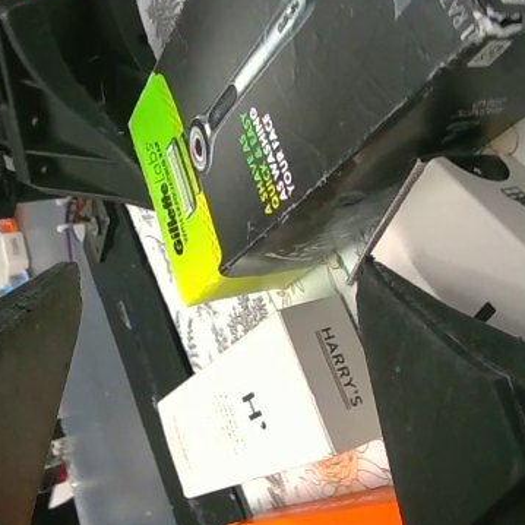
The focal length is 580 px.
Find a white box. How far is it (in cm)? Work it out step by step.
Pixel: (284, 401)
Opposite edges: (246, 335), (286, 468)
Size in pixels = sqrt((286 - 246)**2 + (468 - 335)**2) = 139 px
Real size ~ 5.4 cm
Distance = focal length * real size / size in pixels = 580 * 5.4 / 139 = 22.5 cm
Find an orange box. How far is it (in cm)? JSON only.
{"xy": [359, 518], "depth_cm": 20.8}
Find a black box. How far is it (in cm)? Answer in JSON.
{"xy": [391, 2], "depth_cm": 12.8}
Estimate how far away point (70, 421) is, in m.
0.787
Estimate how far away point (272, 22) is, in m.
0.171
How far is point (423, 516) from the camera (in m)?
0.101
